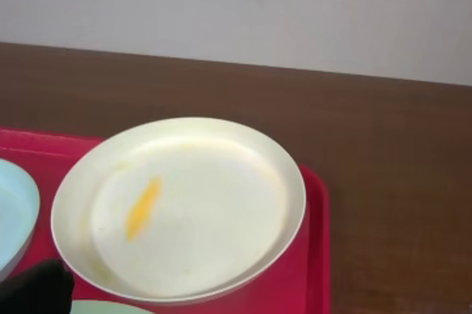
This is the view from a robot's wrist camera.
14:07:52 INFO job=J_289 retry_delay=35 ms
Is 20 inches more than the distance from the fingertips to the white-cream plate seen at (x=185, y=207)? Write 1 for yes and 0 for no.
Answer:
1
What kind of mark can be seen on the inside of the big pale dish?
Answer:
A yellow-orange streak
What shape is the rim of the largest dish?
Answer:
Its rim is round, looking like an oval from this angle.
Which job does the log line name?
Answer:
J_289
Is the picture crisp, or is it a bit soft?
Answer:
A bit soft and blurry
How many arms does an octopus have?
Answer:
Eight
